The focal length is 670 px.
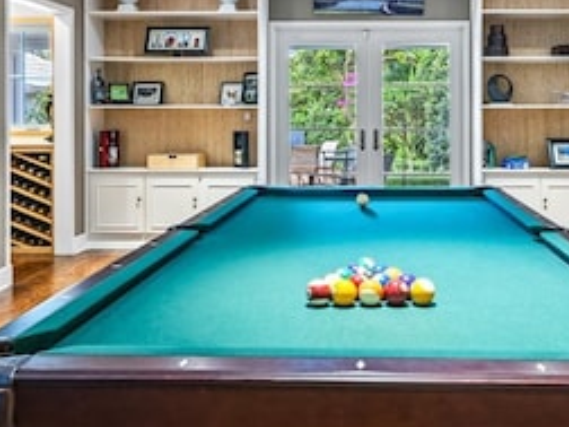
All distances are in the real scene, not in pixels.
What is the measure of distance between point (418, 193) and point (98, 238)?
3518mm

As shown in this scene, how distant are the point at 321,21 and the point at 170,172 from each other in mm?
1857

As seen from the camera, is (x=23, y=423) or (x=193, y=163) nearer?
(x=23, y=423)

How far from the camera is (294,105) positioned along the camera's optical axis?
5993 mm

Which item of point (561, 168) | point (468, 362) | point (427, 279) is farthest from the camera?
point (561, 168)

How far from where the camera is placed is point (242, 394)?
1137mm

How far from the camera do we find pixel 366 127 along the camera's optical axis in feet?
19.4

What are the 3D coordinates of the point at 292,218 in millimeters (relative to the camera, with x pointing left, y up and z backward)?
(-41, -8, -2817)

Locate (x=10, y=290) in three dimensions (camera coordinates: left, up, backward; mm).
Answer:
(1787, -472, -4737)

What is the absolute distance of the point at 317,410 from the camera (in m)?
1.12

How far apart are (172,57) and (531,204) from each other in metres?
3.30

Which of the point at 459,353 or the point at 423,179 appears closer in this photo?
the point at 459,353

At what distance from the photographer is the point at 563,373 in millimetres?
1077

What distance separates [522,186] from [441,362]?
15.4ft

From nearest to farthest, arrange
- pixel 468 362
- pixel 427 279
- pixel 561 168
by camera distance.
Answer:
pixel 468 362 → pixel 427 279 → pixel 561 168

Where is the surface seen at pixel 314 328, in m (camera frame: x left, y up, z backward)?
(-0.07, -0.22, -1.39)

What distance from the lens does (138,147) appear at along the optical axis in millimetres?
6175

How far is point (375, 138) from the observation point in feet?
19.4

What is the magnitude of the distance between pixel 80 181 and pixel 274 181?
164cm

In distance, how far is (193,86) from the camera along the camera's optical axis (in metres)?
6.02

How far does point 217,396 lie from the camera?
1143 millimetres

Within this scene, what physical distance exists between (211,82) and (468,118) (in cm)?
232

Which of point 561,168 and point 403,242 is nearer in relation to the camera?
point 403,242
